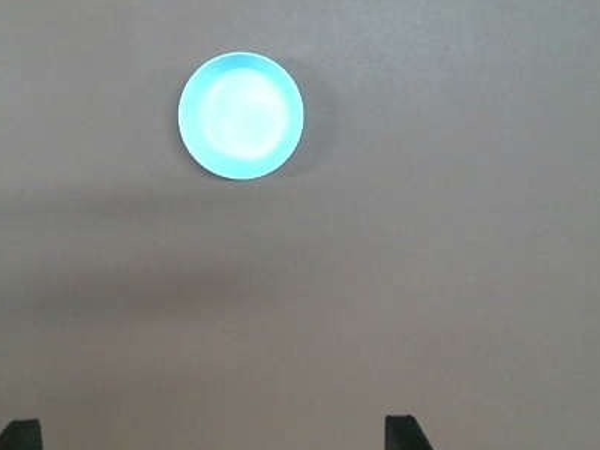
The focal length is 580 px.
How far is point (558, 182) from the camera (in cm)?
58.5
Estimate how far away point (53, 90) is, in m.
0.601
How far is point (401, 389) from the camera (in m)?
0.638
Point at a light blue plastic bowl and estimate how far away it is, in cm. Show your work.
Position in the image: (240, 104)
Edge pixels: (241, 53), (241, 179)
Size in pixels = 179 − 53 = 126 px
Actual size ≈ 12.3 cm
Depth = focal length × actual size / size in pixels = 580 × 12.3 / 126 = 56.6 cm
